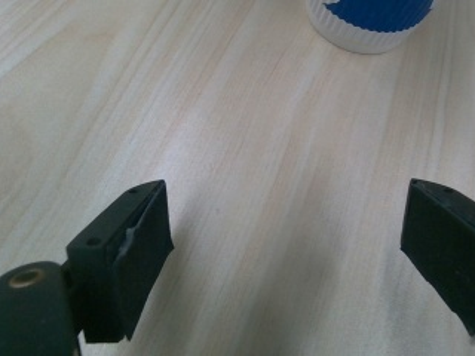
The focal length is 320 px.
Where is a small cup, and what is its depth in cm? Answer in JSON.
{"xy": [365, 25], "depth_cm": 14.7}
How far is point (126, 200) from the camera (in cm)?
8.1
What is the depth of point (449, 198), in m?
0.08
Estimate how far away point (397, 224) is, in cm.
13.1
